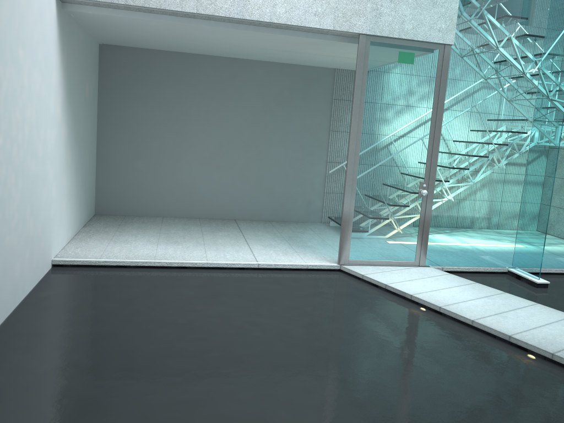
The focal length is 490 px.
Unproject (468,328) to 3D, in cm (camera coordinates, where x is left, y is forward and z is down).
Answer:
(-127, 333, 91)

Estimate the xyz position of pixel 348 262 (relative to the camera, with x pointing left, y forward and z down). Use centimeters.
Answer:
(-61, 448, 62)

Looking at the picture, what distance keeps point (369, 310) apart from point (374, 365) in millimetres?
865

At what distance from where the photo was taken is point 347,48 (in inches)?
185

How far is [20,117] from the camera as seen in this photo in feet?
9.89

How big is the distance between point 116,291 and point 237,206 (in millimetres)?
2827

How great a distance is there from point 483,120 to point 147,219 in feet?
12.6

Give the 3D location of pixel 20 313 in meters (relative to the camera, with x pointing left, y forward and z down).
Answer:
(1.61, 3.01, 0.73)

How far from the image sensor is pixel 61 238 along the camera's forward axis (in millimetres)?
4239

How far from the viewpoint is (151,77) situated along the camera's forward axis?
5.78m

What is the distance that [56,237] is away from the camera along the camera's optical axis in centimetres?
406

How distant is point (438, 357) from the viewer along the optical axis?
9.35ft

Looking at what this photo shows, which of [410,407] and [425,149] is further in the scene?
[425,149]

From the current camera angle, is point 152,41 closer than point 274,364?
No

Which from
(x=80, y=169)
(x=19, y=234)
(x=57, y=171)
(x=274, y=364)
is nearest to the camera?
(x=274, y=364)

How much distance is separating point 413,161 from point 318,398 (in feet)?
8.88

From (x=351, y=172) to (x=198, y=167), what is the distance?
2373mm

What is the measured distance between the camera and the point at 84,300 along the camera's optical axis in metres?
3.30

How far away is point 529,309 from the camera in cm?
364

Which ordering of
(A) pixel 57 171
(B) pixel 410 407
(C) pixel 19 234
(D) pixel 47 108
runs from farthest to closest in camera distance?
(A) pixel 57 171 > (D) pixel 47 108 > (C) pixel 19 234 > (B) pixel 410 407

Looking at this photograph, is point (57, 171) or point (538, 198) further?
point (538, 198)

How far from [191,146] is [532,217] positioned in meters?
3.82

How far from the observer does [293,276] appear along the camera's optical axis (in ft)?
13.8
